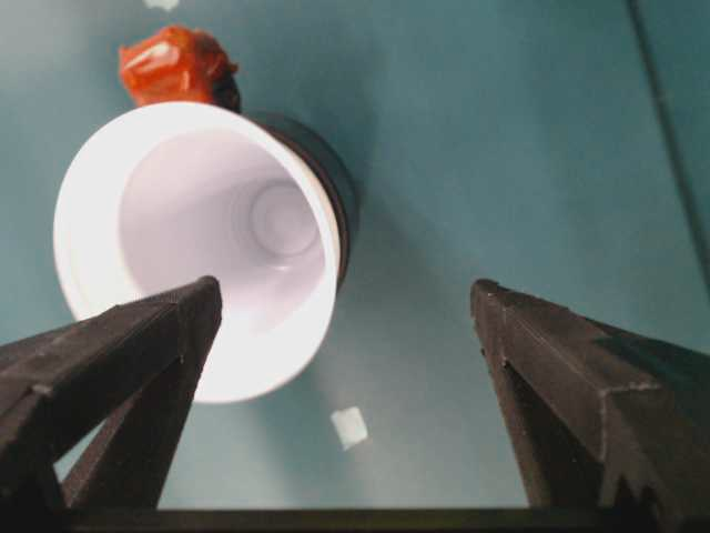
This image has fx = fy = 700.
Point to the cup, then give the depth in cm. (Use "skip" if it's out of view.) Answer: (x=199, y=239), 23.6 cm
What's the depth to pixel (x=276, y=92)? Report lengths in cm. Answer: Pixel (x=276, y=92) lies at roughly 25.9 cm from the camera.
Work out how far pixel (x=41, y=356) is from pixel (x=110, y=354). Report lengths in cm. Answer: The 3D distance between pixel (x=41, y=356) and pixel (x=110, y=354) comes to 0.7 cm.
